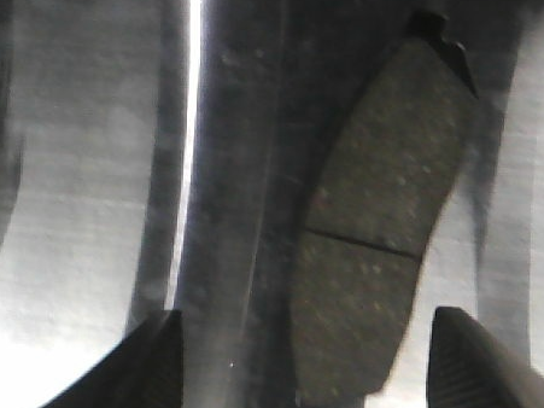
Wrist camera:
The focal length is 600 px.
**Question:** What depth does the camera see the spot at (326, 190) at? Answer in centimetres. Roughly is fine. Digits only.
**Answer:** 17

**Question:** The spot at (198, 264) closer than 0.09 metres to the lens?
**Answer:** nope

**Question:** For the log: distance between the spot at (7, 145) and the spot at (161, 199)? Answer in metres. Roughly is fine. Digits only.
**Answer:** 0.05

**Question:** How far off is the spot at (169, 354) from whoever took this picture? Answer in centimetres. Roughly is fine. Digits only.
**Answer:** 10

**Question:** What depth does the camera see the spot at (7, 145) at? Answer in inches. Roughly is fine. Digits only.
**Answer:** 8

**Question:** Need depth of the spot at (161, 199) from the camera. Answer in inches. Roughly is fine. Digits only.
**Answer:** 7

